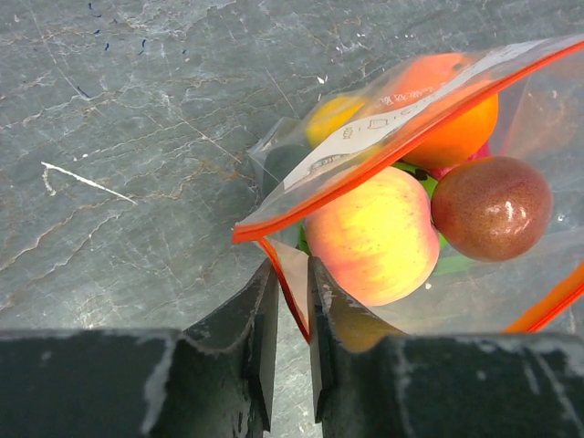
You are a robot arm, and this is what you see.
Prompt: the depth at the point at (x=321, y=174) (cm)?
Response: approx. 14.3 cm

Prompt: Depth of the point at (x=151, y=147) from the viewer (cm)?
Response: approx. 27.8 cm

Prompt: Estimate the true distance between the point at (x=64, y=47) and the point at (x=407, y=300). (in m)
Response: approx. 0.356 m

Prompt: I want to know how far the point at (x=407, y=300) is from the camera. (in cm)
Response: approx. 33.7 cm

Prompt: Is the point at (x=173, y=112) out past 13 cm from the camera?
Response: yes

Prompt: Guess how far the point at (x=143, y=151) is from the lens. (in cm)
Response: approx. 27.6 cm

